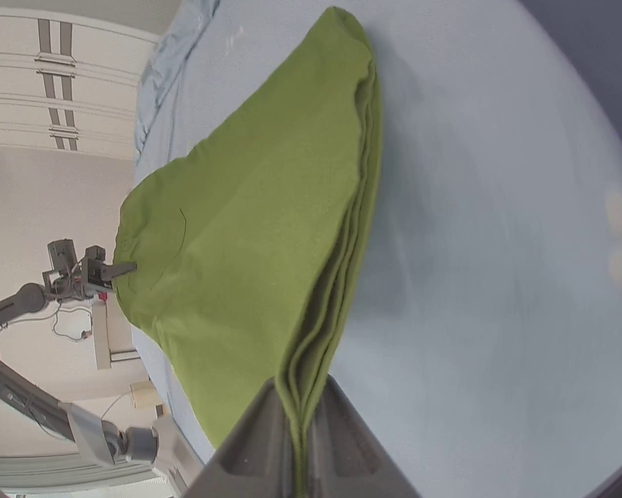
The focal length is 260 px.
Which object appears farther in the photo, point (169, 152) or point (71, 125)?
point (71, 125)

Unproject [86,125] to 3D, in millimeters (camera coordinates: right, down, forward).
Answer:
(-1679, -934, 1403)

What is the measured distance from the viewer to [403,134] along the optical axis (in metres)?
0.13

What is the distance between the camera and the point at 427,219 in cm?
11.9

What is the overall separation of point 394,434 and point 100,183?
297.6cm

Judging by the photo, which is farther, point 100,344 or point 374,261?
point 100,344

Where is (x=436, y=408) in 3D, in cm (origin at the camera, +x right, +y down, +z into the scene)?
(6.3, 7.8, 10.9)

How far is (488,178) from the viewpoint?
0.322ft

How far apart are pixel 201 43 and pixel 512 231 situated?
64.7 cm

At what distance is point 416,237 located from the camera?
0.404 ft

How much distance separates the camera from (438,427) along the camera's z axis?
0.11 metres

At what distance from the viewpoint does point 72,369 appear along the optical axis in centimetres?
233.9

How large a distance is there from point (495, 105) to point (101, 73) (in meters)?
1.80

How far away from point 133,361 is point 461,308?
4.04m

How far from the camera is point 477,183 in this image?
0.10 meters

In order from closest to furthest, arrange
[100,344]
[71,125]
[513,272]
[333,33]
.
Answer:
[513,272] → [333,33] → [71,125] → [100,344]

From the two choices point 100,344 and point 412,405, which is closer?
point 412,405

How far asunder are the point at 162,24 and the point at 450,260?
5.140 ft

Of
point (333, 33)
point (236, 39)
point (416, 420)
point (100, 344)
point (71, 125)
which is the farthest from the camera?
point (100, 344)

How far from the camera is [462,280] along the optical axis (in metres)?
0.11

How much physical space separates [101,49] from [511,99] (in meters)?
1.66

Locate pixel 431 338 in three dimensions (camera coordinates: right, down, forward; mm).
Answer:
(58, 43, 115)

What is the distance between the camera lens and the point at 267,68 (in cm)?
23.0
